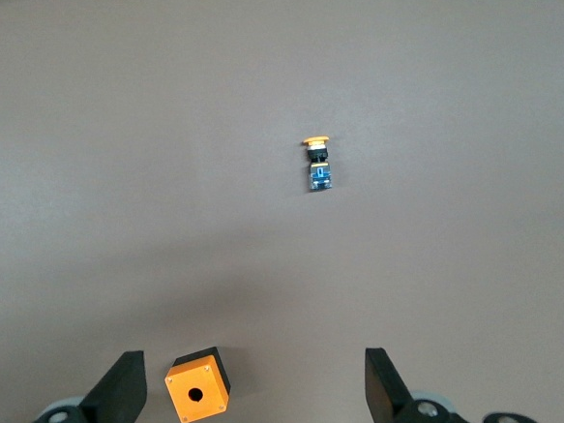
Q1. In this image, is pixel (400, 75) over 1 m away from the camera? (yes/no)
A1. No

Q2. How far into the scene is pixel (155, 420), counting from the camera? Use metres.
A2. 0.610 m

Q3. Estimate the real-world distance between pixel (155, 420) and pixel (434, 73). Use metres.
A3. 0.713 m

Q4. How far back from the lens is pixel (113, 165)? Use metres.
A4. 0.576 m

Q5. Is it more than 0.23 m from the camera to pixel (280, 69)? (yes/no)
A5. Yes

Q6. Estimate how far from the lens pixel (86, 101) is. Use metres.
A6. 0.568 m

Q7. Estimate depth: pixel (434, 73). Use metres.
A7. 0.569 m

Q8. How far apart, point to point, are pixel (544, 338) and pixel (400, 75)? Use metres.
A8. 0.485 m

